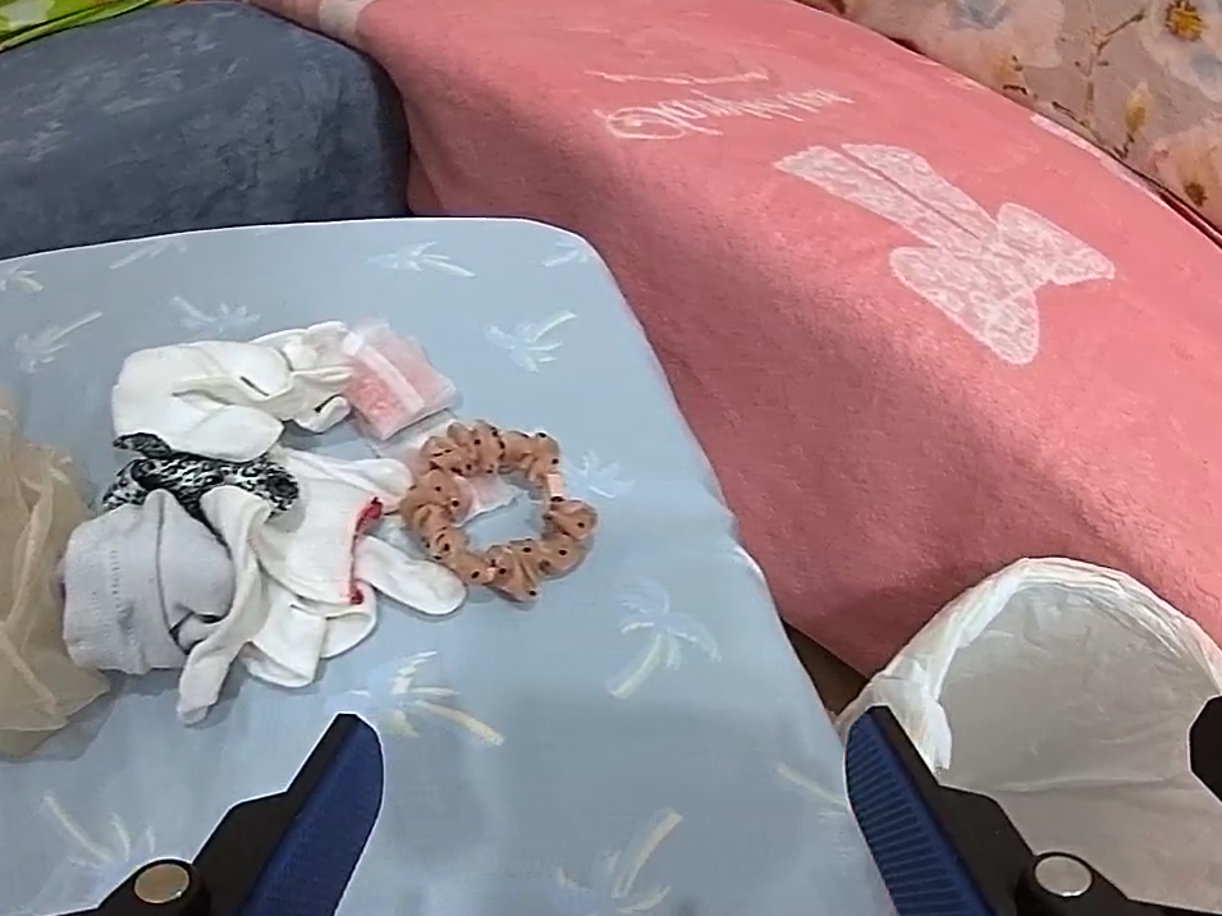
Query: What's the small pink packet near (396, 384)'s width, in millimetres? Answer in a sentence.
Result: The span of the small pink packet near (396, 384) from edge to edge is 37 millimetres.
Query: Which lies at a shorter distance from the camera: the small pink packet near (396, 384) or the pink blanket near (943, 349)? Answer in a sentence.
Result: In the depth comparison of the small pink packet near (396, 384) and the pink blanket near (943, 349), the closer one is the small pink packet.
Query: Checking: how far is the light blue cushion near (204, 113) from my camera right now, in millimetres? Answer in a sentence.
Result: From the lens, the light blue cushion near (204, 113) is about 545 millimetres away.
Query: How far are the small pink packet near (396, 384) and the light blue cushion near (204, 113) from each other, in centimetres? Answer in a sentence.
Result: The small pink packet near (396, 384) and the light blue cushion near (204, 113) are 45.9 centimetres apart.
